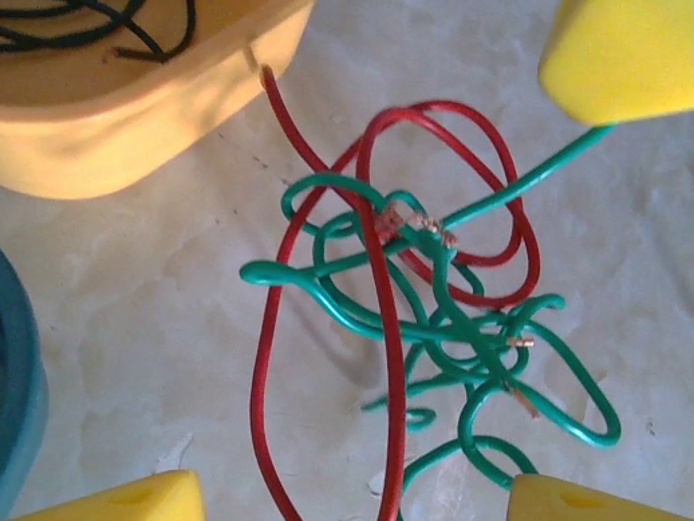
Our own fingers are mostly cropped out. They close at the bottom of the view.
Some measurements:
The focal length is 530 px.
I need to center on the yellow bin located at [67, 123]. Shift left or right?
For the yellow bin located at [67, 123], it's left.
How far must I push the gripper forward so the fingertips line up with the yellow bin located at [67, 123]? Answer in inches.
The yellow bin located at [67, 123] is 2.5 inches ahead.
Hand frame: the yellow bin located at [67, 123]'s up/down offset from the tool axis? Answer in inches.
Estimate: 2.2 inches up.
